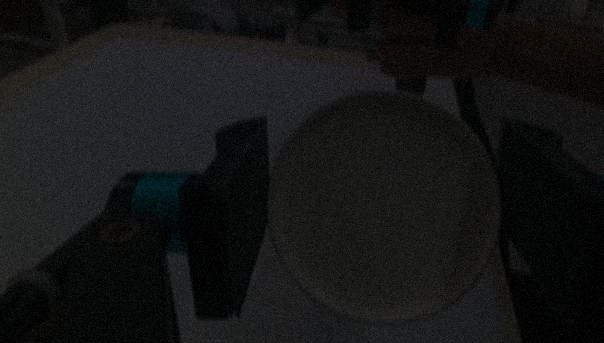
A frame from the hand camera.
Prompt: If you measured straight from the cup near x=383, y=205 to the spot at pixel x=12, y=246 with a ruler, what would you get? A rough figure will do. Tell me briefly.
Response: About 32 cm, straight-line.

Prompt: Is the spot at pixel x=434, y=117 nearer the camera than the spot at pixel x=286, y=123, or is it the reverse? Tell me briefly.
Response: It looks like the spot at pixel x=434, y=117 is nearer.

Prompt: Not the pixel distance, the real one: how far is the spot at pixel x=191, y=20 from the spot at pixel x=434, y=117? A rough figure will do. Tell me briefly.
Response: Straight line: 214 cm.

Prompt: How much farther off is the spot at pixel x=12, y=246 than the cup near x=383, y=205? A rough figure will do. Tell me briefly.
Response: Around 23 cm, I think.

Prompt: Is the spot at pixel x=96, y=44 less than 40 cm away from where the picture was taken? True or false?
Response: False

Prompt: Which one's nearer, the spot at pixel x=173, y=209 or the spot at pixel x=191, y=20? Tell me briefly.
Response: The spot at pixel x=173, y=209.

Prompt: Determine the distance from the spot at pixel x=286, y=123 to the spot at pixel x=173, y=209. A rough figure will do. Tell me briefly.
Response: They're about 41 cm apart.

